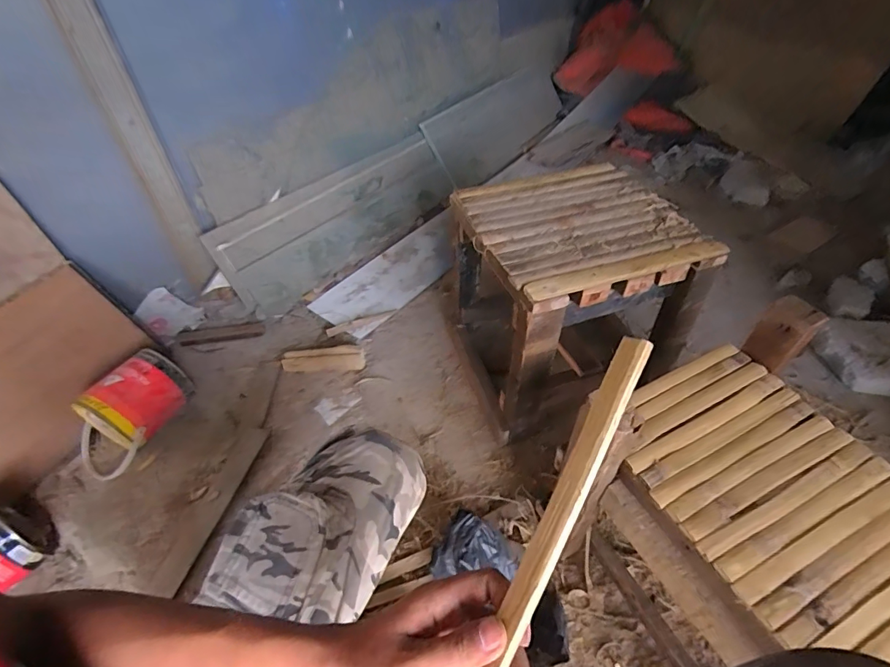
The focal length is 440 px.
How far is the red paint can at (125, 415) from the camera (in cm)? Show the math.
Edge pixels: (175, 363), (84, 466)
Physical size ≈ 29.0 cm
Size in the image = √((175 − 84)² + (466 − 363)²) = 137 px
Depth = focal length × physical size ÷ size in the image = 440 × 29.0 ÷ 137 = 93.1 cm
